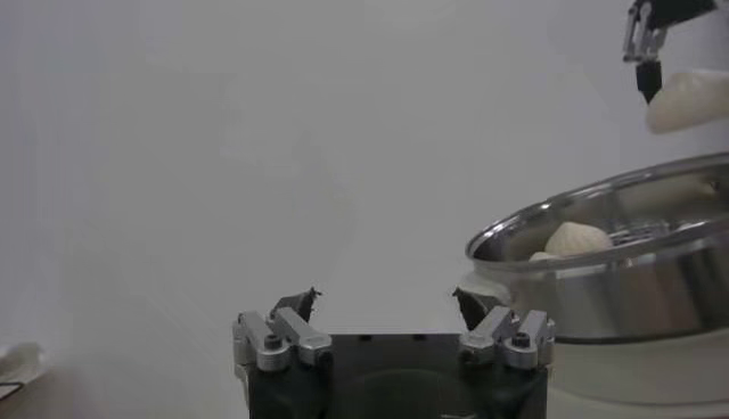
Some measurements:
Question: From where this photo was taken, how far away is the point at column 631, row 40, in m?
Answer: It's 0.388 m away.

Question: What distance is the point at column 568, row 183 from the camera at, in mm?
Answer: That's 708 mm.

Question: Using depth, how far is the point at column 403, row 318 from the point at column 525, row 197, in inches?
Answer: I'd say 12.5 in.

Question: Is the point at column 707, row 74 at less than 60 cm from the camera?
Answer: Yes.

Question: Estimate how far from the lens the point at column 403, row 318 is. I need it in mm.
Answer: Around 670 mm.

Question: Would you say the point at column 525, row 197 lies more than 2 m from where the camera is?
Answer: No.

